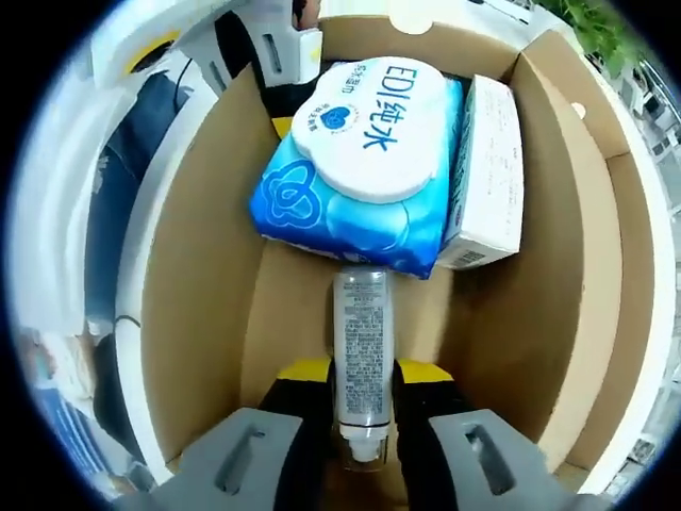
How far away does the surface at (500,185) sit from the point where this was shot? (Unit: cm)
7.7 cm
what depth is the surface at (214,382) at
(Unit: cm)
10.7 cm
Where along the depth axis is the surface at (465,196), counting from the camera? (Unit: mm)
80 mm
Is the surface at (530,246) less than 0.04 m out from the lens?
no
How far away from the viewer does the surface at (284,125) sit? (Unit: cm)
11.7 cm
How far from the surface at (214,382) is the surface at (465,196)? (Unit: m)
0.173 m
